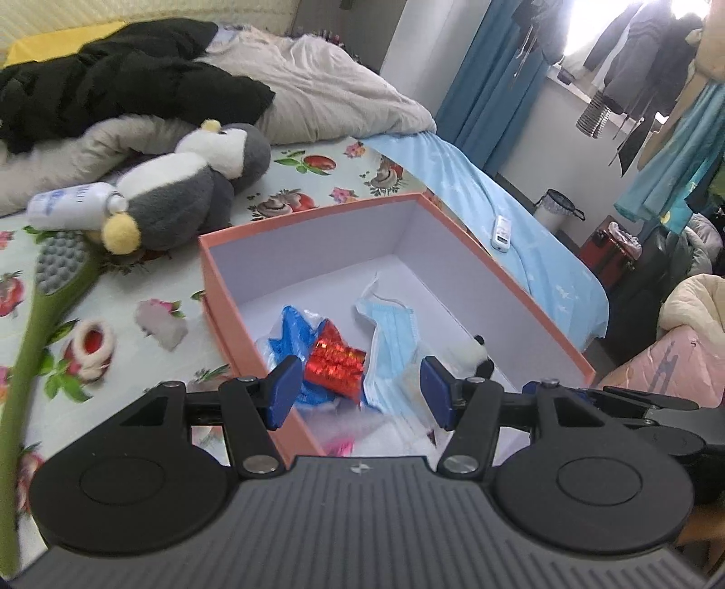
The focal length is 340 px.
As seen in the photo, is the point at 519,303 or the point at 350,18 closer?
the point at 519,303

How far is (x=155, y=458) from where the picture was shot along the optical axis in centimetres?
5.3

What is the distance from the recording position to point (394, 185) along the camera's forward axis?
0.65m

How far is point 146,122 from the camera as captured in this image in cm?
45.0

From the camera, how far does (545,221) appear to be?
6.366 ft

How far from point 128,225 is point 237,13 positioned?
5.704 ft

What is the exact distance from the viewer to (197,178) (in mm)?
385

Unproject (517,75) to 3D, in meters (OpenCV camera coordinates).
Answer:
(0.993, -1.350, 1.696)

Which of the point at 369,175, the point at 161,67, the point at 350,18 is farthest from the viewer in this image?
the point at 350,18

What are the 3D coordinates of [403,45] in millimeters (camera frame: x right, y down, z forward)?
(242, -1417, 1621)

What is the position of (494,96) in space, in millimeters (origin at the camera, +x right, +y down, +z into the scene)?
(893, -1282, 1911)

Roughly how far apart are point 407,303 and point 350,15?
83.78 inches

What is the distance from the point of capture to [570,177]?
1.90 m

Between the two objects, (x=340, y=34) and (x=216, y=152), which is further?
(x=340, y=34)

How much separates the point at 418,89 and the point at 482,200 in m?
1.64

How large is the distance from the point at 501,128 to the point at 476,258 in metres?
2.09

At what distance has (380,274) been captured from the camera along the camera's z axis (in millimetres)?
499

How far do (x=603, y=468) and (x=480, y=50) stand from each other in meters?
2.60

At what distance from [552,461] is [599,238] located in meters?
1.83

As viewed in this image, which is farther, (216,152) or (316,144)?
(316,144)

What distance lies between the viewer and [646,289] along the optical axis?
46.78 inches

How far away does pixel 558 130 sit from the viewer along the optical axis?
183.4 cm

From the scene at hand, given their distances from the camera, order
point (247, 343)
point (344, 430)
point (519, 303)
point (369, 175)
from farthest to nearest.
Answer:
1. point (369, 175)
2. point (519, 303)
3. point (344, 430)
4. point (247, 343)
